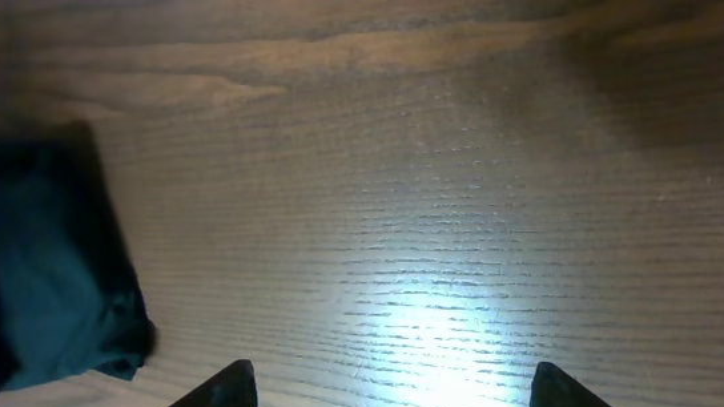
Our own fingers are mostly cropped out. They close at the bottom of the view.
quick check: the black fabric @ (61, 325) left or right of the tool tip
Left

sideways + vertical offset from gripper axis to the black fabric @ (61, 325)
20 centimetres to the left; 8 centimetres down

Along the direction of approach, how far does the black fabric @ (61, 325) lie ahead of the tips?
14 centimetres

